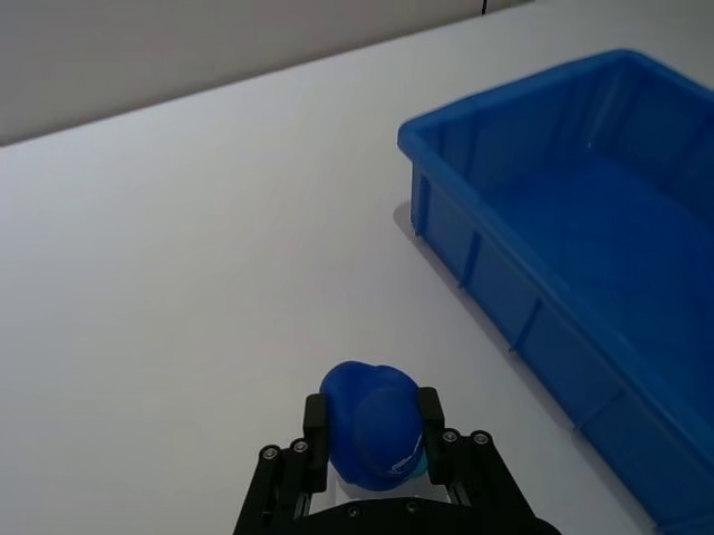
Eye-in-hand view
1. How far is point 676,396 from me, looking through this camera? I need it in centimetres. Answer in a sentence.
In this image, the depth of point 676,396 is roughly 14.0 centimetres.
2. Give me the difference in range between point 252,90 and point 666,103, the first being farther. I need it in centimetres. Answer in a sentence.
The difference in camera distance, point 252,90 minus point 666,103, is 11.9 centimetres.
3. Next, the distance between point 639,86 and point 539,146. I need it in centimetres. Answer in a sentence.
The real-world distance between point 639,86 and point 539,146 is approximately 6.8 centimetres.
4. what depth is point 539,146 at
I need it in centimetres. Answer in a sentence.
Point 539,146 has a depth from the camera of 29.5 centimetres.
5. Work out whether point 690,196 or point 392,344 is the more distant one. Answer in a sentence.
Of the two, point 690,196 and point 392,344, the farther is point 690,196.
